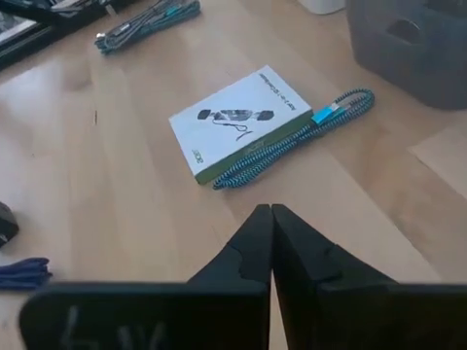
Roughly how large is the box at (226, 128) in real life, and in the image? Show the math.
True size ≈ 11.6 cm
Endpoints: (183, 152), (295, 91)
Apparent size = √((295 - 183)² + (152 - 91)²) = 128 px
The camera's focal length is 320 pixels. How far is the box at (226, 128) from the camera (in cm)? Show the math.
Depth = focal length × true size / apparent size = 320 × 11.6 / 128 = 29.0 cm
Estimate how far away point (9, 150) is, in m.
0.405
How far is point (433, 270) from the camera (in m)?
0.189
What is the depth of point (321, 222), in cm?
22.8
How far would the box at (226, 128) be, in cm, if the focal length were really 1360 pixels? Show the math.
Depth = focal length × true size / apparent size = 1360 × 11.6 / 128 = 123.2 cm
